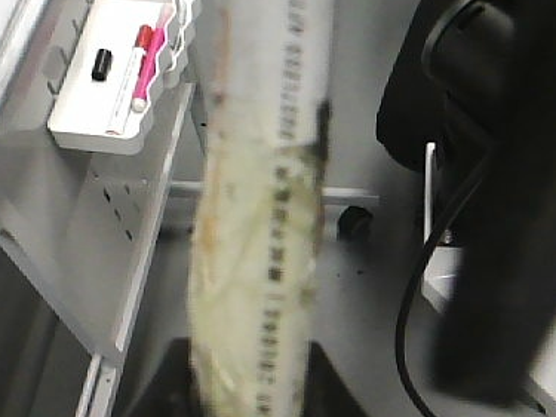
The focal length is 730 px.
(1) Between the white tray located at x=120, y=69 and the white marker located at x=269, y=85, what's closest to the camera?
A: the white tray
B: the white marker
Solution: B: the white marker
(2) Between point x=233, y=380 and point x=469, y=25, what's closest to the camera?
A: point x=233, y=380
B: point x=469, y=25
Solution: A: point x=233, y=380
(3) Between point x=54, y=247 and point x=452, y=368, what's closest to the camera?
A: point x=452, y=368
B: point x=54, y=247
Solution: A: point x=452, y=368
